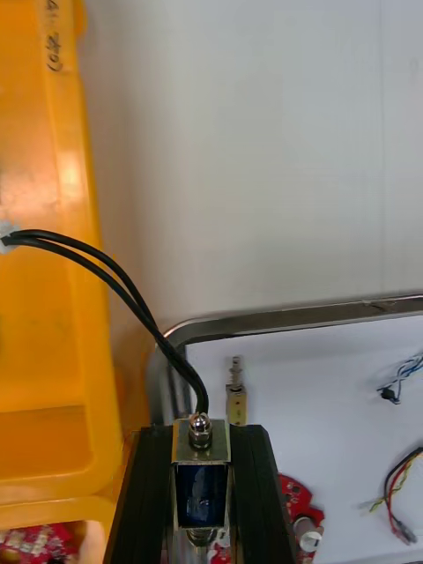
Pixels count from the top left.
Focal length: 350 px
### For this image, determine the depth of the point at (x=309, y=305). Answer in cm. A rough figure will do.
25 cm.

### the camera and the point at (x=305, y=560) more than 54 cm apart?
Nope.

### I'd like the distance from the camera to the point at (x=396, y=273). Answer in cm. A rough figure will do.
26 cm.

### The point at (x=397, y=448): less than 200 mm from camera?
Nope.

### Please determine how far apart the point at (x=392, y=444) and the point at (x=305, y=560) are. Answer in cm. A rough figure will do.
11 cm.

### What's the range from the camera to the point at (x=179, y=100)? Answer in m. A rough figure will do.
0.23 m.

